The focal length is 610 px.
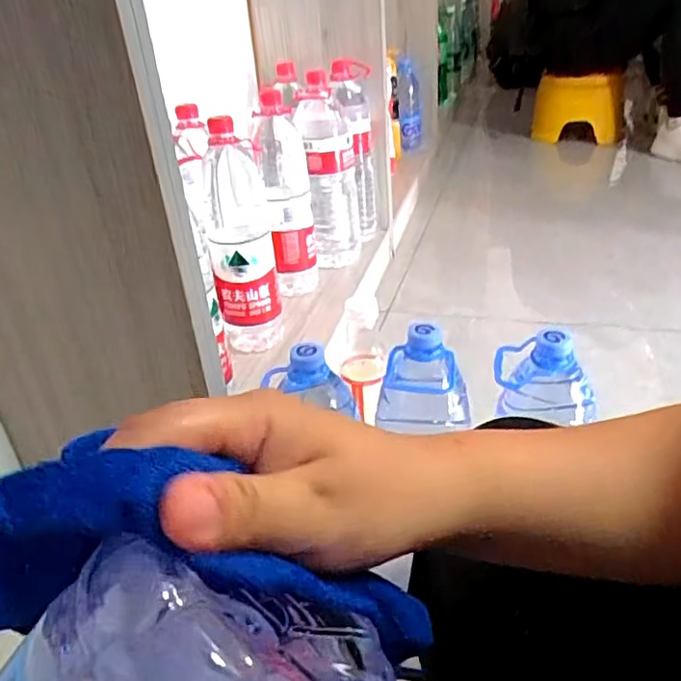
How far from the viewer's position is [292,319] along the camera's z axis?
93.6 centimetres

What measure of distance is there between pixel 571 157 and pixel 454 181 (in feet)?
1.231

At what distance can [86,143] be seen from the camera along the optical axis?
0.443 meters

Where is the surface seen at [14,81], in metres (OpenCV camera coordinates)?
(-0.225, -0.179, 0.428)

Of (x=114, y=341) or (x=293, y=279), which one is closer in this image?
(x=114, y=341)

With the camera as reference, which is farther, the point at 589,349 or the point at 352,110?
the point at 352,110

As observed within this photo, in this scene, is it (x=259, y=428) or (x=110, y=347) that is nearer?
(x=259, y=428)

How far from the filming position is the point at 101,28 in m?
0.394

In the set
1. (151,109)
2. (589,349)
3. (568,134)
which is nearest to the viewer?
(151,109)

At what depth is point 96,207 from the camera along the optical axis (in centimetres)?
47.1

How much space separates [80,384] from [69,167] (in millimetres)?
208

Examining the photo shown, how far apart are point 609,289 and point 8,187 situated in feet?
3.138

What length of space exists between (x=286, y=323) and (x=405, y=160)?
38.66 inches

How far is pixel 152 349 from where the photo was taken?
53.9cm

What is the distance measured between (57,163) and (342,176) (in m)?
0.619

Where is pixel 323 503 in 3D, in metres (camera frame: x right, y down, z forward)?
(-0.005, 0.052, 0.193)

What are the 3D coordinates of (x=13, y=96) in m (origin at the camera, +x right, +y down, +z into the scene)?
(-0.230, -0.172, 0.435)

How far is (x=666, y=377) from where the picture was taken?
0.895 meters

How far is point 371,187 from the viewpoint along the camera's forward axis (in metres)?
1.156

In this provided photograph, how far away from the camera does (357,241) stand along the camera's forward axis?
1.112 metres

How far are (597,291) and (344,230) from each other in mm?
472

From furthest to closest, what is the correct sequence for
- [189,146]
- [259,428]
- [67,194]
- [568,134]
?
[568,134] → [189,146] → [67,194] → [259,428]

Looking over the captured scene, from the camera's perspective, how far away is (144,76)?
40.9 cm
